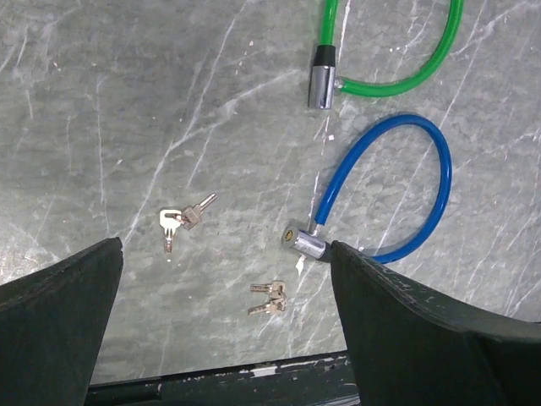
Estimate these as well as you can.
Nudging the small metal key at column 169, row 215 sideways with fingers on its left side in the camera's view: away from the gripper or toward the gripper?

Toward the gripper.

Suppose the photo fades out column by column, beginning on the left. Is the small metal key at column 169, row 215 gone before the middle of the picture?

Yes.

